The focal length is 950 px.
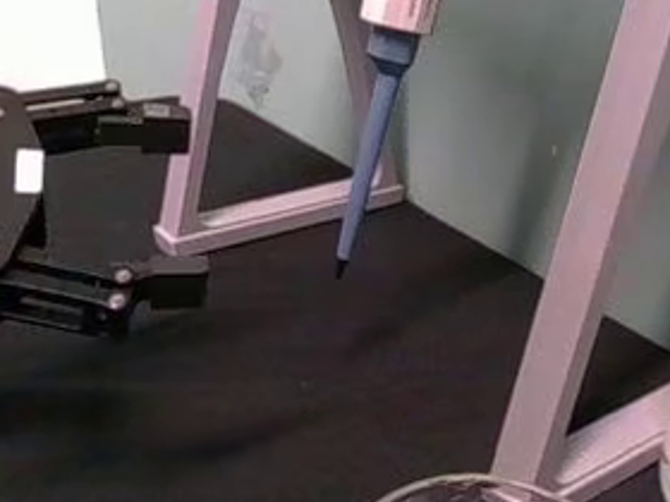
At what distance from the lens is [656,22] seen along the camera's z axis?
0.947 ft

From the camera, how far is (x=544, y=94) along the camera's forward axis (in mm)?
505

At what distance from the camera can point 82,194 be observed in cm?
62.9

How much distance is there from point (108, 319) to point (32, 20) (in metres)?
0.81

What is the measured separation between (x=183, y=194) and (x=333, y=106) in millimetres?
188

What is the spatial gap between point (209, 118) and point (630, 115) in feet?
0.94

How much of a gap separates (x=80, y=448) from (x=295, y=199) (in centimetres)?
24.6

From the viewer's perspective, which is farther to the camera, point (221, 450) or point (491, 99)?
point (491, 99)

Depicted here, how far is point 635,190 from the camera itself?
30.4cm

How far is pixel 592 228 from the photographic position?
0.31m

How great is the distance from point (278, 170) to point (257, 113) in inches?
4.86

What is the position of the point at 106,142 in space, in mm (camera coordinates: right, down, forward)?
(-84, -40, 363)

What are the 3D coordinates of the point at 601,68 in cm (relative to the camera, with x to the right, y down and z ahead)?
(13.4, -9.2, 46.7)

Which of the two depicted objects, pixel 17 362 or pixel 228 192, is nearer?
pixel 17 362

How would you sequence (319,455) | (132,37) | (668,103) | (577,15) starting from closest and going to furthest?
(668,103) → (319,455) → (577,15) → (132,37)

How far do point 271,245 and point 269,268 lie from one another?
0.03 meters

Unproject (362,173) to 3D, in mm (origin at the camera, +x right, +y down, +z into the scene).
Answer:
(12, -32, 395)

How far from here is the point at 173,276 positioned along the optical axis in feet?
1.01

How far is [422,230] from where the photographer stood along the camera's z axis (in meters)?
0.59

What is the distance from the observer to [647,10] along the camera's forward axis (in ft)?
0.95

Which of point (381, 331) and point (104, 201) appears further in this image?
point (104, 201)

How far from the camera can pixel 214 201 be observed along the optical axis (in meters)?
0.63

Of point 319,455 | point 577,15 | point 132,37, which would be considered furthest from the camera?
point 132,37
